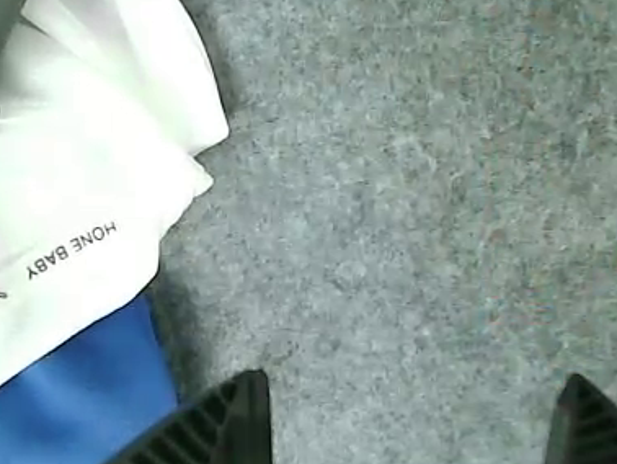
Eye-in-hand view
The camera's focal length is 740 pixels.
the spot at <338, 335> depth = 23.3 centimeters
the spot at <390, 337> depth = 23.2 centimeters
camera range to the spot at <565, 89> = 21.5 centimeters
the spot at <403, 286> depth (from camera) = 22.9 centimeters
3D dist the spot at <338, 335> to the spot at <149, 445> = 13.2 centimeters
